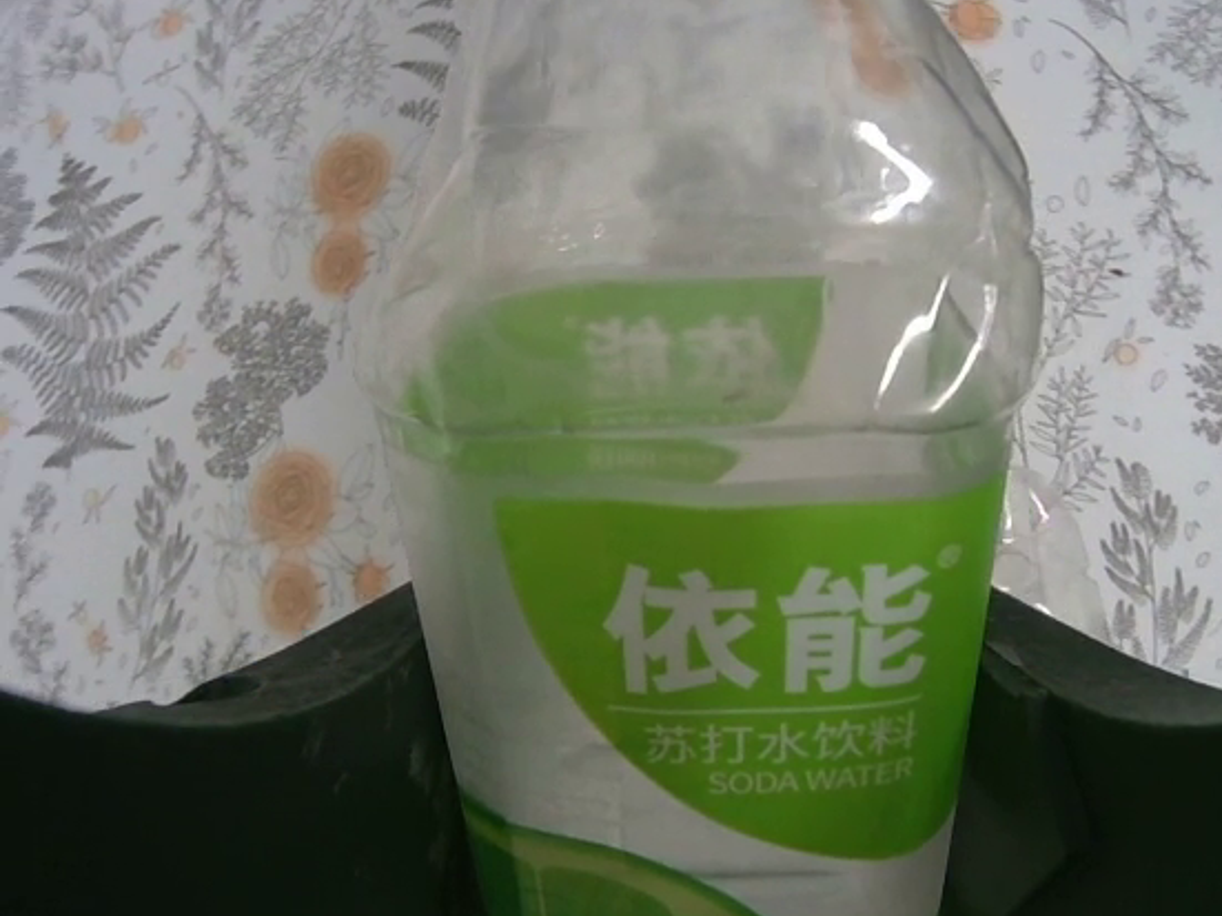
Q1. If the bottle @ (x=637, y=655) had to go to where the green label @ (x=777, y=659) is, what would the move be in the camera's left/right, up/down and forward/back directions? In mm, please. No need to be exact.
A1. 11 mm right, 0 mm down, 0 mm back

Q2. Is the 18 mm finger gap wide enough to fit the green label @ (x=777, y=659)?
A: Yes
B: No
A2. B

